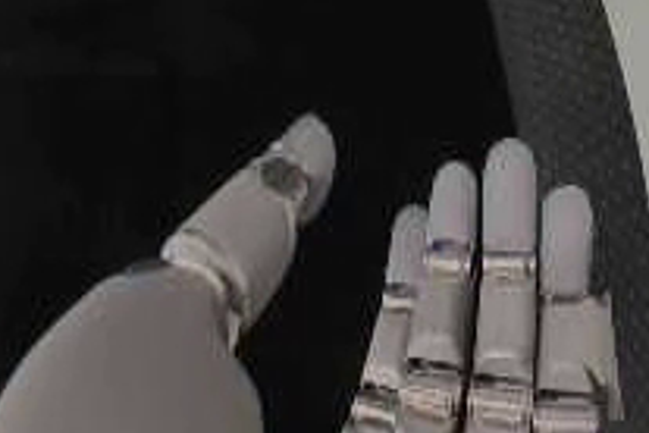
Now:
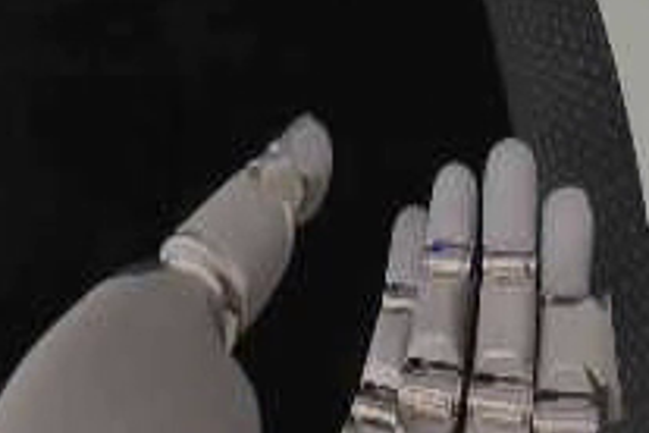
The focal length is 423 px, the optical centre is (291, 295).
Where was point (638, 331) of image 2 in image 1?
[640, 316]
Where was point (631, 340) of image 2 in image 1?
[634, 325]
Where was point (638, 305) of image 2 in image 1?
[639, 292]
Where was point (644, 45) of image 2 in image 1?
[644, 29]
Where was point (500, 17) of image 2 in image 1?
[500, 6]
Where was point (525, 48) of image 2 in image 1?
[525, 36]
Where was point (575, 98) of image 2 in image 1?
[576, 85]
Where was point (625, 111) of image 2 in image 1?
[626, 96]
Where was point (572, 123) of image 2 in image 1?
[573, 110]
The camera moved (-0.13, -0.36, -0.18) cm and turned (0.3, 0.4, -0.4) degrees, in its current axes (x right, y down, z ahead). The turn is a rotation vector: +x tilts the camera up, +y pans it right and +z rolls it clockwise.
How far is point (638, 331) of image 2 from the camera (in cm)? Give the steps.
In image 1: (640, 316)
Lens distortion: too large to triangulate
Estimated depth ≈ 19.0 cm
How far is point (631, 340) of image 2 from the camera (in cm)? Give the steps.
In image 1: (634, 325)
Lens distortion: too large to triangulate
Estimated depth ≈ 19.5 cm
